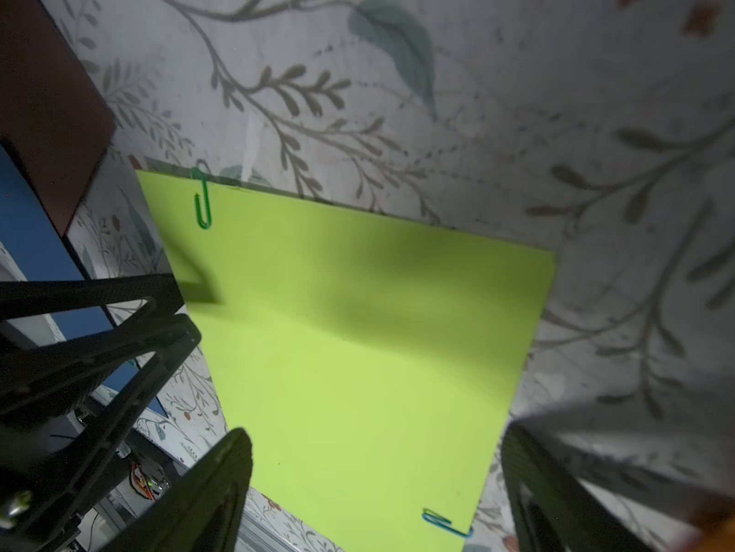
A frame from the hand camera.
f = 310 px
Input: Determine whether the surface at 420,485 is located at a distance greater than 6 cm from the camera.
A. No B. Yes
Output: B
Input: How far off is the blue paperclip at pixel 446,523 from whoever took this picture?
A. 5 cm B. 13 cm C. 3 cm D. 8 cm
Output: B
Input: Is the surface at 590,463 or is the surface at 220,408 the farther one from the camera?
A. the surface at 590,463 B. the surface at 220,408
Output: B
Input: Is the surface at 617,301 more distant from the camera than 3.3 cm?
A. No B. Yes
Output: B
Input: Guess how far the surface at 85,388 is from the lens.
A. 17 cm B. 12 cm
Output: B
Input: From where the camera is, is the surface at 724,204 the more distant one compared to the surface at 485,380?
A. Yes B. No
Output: B
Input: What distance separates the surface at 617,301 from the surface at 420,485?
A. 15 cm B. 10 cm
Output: B
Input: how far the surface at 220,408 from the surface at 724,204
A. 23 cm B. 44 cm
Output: A
